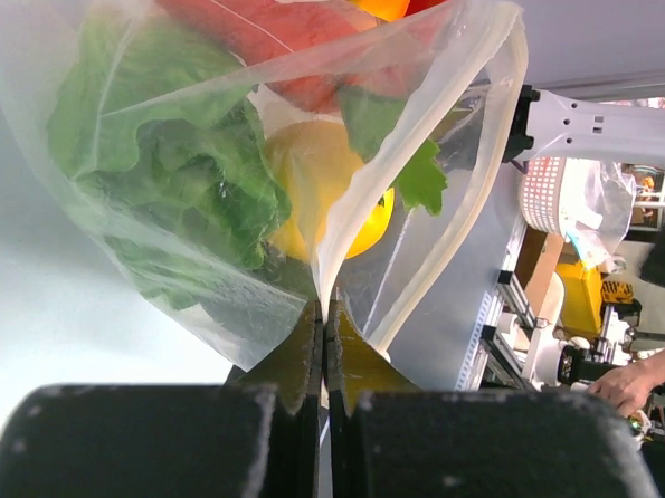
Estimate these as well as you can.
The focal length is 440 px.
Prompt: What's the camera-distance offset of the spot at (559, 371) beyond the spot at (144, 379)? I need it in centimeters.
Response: 73.3 cm

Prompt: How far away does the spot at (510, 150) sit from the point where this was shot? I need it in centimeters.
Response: 43.1 cm

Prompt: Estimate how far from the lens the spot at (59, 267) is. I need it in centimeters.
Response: 26.3 cm

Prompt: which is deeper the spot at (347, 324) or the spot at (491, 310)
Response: the spot at (491, 310)

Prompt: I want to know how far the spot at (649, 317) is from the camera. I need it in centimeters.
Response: 394.4 cm

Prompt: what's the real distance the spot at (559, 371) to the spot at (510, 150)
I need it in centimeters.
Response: 82.0 cm

